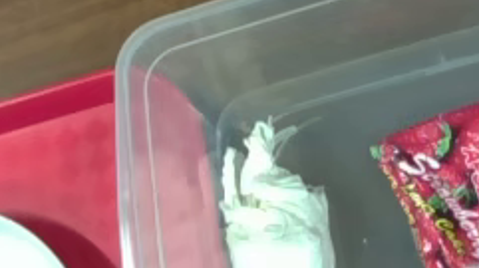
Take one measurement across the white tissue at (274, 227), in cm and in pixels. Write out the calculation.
Real size ≈ 4.5 cm
Endpoints: (225, 235), (327, 220)
Size in pixels = sqrt((327 - 225)^2 + (235 - 220)^2) = 103 px
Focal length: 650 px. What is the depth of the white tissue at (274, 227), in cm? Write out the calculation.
Distance = focal length * real size / size in pixels = 650 * 4.5 / 103 = 28.4 cm
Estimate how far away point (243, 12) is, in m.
0.238
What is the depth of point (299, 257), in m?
0.261
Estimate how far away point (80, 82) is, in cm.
34.5
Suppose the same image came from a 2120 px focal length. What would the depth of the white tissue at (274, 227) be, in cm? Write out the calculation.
Distance = focal length * real size / size in pixels = 2120 * 4.5 / 103 = 92.6 cm
